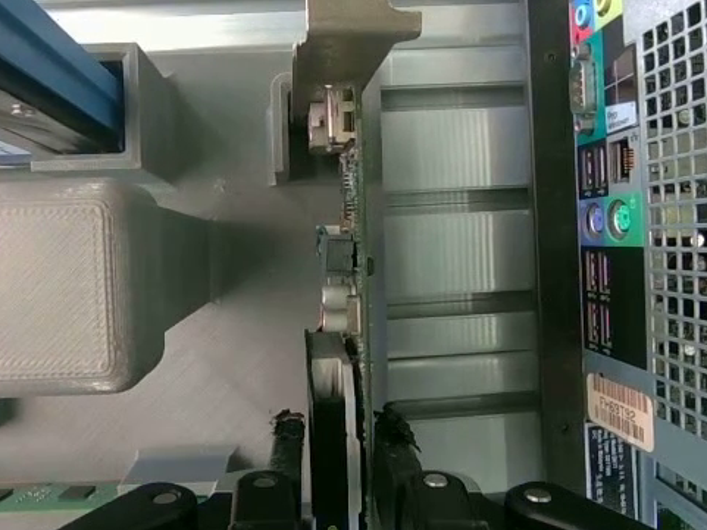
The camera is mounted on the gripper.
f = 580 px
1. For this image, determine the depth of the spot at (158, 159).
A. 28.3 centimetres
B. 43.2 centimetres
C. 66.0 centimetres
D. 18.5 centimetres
D
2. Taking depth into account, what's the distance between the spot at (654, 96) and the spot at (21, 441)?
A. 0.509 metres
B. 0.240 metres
B
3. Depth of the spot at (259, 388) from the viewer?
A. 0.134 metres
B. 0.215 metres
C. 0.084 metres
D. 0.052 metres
B
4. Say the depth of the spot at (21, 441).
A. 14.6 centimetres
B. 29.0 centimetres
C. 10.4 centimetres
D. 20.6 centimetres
D
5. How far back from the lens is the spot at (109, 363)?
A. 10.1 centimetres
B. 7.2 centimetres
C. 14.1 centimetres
B
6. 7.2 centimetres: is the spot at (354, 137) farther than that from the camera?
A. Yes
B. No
A
